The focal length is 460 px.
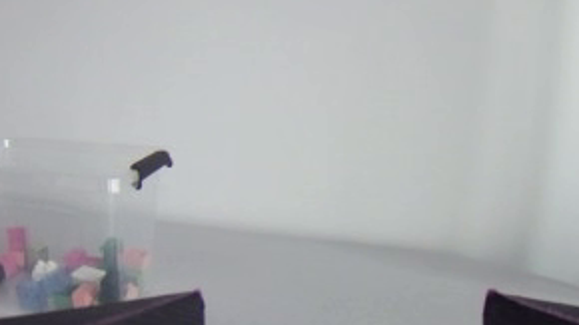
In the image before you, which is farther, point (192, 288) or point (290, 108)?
point (290, 108)

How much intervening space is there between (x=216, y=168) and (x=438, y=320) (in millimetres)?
473

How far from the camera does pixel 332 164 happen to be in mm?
799

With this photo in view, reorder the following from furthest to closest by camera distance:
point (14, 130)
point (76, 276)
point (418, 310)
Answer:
1. point (14, 130)
2. point (418, 310)
3. point (76, 276)

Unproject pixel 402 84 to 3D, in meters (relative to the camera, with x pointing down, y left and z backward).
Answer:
(-0.136, -0.193, -0.762)

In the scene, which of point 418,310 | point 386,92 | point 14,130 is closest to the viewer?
point 418,310

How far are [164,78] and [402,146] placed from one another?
44.6cm

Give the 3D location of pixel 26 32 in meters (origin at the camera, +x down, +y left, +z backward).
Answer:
(-0.275, 0.559, -0.816)

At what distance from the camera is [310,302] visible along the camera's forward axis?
566 millimetres

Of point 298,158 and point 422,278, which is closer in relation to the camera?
point 422,278

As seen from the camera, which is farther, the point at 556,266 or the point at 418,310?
the point at 556,266

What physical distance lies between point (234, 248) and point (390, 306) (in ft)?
0.926

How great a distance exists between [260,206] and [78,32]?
19.60 inches

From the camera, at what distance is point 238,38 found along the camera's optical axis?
30.62 inches

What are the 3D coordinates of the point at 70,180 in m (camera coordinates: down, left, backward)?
(0.015, 0.209, -0.398)

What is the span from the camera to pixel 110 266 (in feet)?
1.441

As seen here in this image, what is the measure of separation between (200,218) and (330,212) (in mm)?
244

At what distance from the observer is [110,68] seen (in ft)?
2.661

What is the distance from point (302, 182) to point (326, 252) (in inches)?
5.41

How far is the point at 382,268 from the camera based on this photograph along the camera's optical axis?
694 mm

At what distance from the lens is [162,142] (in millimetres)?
825

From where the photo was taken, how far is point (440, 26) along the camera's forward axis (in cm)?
73.7

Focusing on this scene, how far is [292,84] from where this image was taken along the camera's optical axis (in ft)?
2.568
